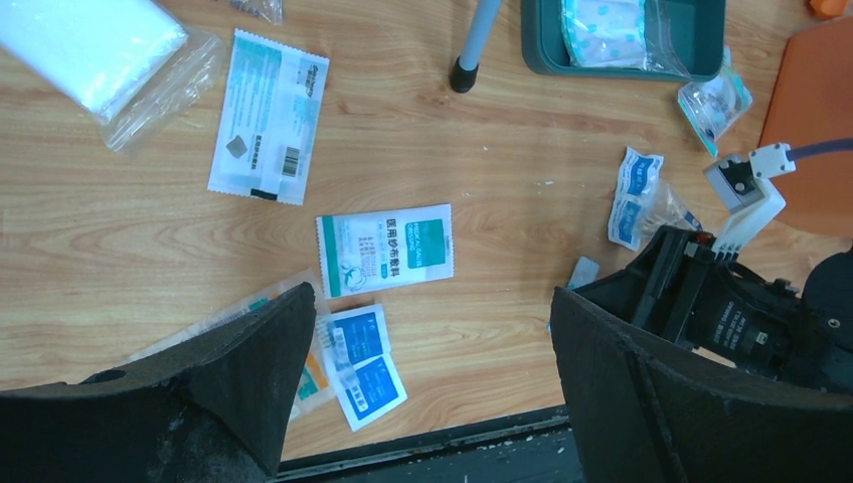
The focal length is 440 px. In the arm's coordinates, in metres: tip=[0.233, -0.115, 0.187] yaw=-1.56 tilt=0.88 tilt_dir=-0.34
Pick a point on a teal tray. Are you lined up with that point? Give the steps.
Teal tray: at (691, 34)
Where the gripper would land if lowered vertically: (335, 249)
Offset right in the image ≈ 0.344 m
Offset up in the image ≈ 0.204 m
Image right, in the arm's axes = (cos(yaw), sin(yaw)) = (cos(-1.56), sin(-1.56)) = (0.011, -1.000)
Image up, in the arm's axes = (-sin(yaw), cos(yaw)) = (1.000, 0.011)
Move = offset right × image right + offset up × image up = 0.344 × (0.011, -1.000) + 0.204 × (1.000, 0.011) = (0.208, -0.342) m
New position = tip + move = (0.233, -0.115) + (0.208, -0.342) = (0.441, -0.457) m
Length of the move = √(0.208² + (-0.342)²) = 0.400 m
Lined up (within 0.02 m)? 0.400 ≥ 0.02, so no
